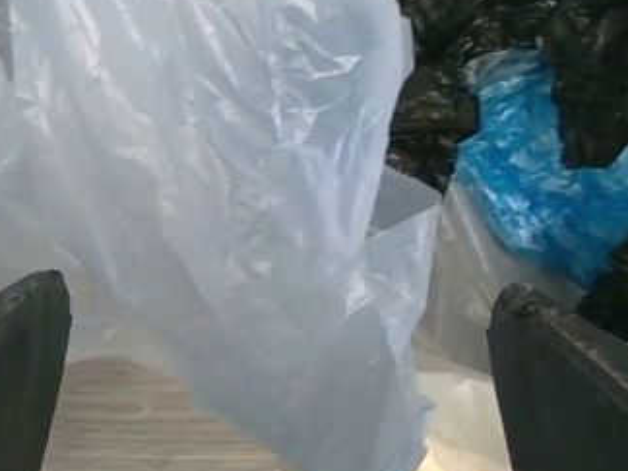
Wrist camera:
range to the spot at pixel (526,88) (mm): 353
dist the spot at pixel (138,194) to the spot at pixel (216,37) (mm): 30
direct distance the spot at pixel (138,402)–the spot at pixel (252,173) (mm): 217
